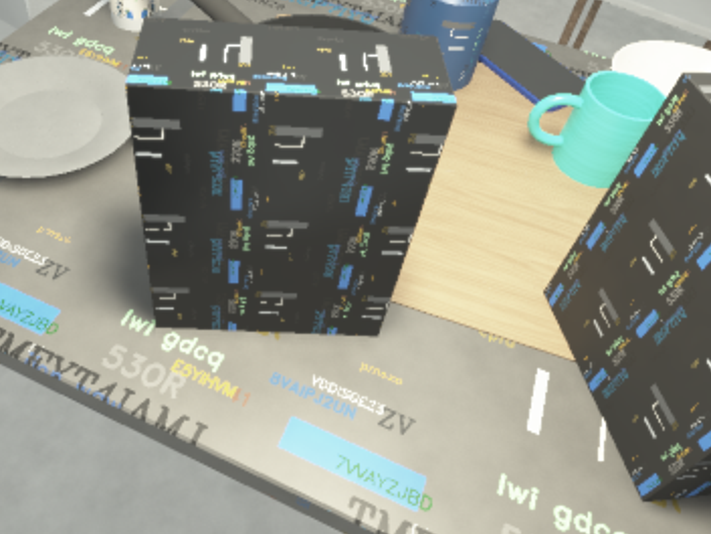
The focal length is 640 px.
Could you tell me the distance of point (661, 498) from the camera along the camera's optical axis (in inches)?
17.02

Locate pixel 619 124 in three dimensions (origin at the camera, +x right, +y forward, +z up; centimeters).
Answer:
(21.5, 55.2, 12.0)

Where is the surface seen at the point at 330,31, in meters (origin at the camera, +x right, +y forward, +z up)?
(-0.014, 0.332, 0.125)

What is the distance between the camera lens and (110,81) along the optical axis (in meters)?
0.578

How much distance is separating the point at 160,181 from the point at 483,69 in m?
0.472

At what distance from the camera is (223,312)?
434mm

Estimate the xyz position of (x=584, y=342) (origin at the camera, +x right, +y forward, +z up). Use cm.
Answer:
(15.5, 47.4, -5.0)

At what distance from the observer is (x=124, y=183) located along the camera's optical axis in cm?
52.2

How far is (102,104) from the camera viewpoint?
568mm

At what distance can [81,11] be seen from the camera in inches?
26.16

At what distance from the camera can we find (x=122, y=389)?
1.364 ft

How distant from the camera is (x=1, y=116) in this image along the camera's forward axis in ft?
1.775

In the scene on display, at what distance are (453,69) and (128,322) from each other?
0.394 metres

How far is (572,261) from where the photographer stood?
479mm
